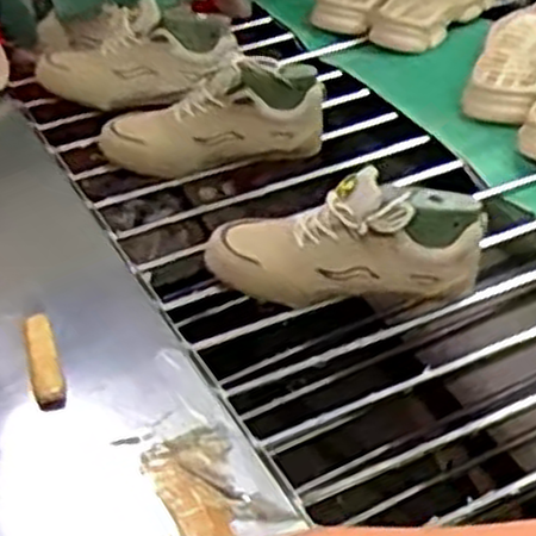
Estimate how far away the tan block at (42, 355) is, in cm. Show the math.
Endpoints: (31, 315), (54, 409)
Actual span ≈ 8.6 cm
Apparent span = √((54 - 31)² + (409 - 315)²) = 97 px
Focal length ≈ 940 px
Distance = focal length · actual span / apparent span = 940 · 8.6 / 97 = 83.3 cm
